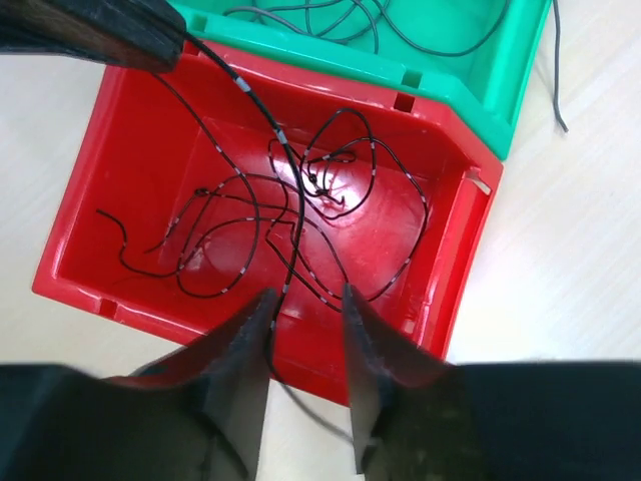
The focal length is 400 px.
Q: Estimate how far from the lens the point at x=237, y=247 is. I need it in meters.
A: Close to 0.234 m.
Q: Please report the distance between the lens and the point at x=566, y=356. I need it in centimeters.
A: Its depth is about 21.6 cm.
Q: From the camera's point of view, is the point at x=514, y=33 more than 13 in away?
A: nope
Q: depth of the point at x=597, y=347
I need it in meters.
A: Looks like 0.215 m.
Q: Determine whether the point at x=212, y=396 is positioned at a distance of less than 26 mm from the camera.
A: nope
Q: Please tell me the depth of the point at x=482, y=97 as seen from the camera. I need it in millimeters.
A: Looks like 185 mm.
